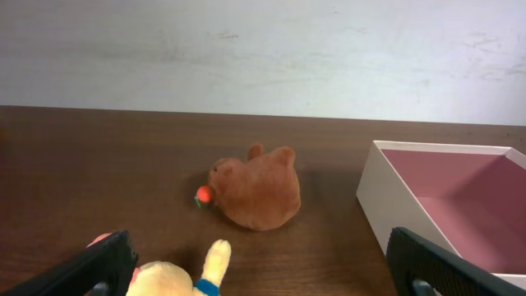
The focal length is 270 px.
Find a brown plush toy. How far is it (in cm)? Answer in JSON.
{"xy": [252, 188], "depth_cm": 29.8}
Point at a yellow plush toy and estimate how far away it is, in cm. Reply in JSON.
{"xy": [163, 279], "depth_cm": 19.8}
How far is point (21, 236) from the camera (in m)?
0.294
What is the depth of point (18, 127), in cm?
50.5
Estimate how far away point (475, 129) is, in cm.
63.9
